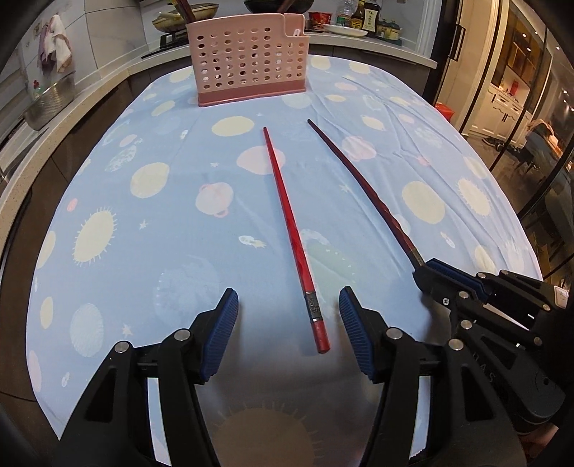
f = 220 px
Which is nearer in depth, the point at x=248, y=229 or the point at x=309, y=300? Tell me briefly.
The point at x=309, y=300, it seems.

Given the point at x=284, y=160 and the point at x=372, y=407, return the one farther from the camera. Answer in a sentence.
The point at x=284, y=160, it's more distant.

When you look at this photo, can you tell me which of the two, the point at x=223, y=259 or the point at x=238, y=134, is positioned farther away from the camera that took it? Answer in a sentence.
I think the point at x=238, y=134.

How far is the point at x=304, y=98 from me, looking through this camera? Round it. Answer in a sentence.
That's 30 cm.

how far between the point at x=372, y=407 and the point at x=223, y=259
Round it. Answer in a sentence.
My estimate is 14 cm.

